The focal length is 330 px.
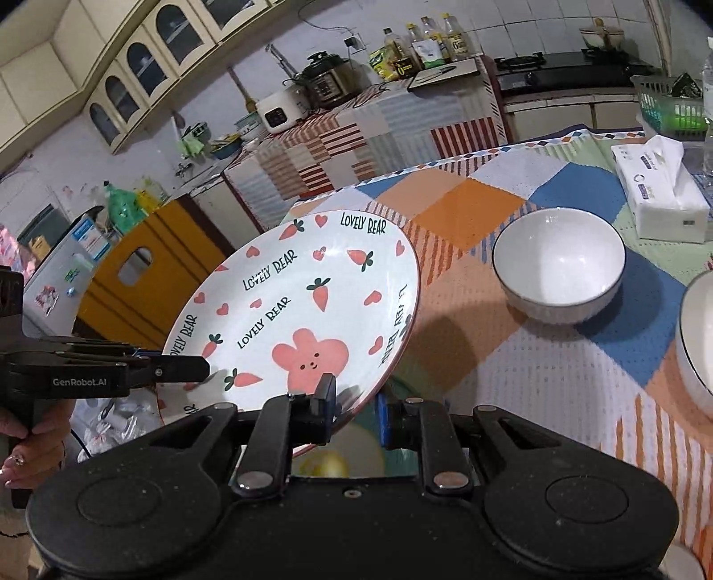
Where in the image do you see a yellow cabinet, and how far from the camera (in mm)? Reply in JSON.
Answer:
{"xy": [147, 267], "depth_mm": 637}

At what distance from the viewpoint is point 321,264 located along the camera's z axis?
0.23 metres

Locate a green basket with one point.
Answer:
(669,109)

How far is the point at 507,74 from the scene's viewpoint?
36.27 inches

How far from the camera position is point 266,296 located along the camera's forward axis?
0.24 m

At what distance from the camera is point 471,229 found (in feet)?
1.27

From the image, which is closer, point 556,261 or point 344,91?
point 556,261

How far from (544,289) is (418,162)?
1.14m

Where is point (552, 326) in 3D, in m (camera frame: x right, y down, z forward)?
(0.177, 0.015, 0.255)

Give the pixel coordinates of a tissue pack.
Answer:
(659, 188)

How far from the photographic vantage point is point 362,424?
0.910 feet

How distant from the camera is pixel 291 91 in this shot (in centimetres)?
135.3

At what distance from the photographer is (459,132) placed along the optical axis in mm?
1094

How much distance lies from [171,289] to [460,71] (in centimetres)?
116.9

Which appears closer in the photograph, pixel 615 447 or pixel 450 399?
pixel 615 447

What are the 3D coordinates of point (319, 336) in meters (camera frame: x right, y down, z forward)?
(-0.019, 0.016, 0.199)

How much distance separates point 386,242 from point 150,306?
2.024ft

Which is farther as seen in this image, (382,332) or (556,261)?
(556,261)

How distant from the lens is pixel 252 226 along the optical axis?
1.80m

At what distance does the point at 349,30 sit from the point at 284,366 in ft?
5.52
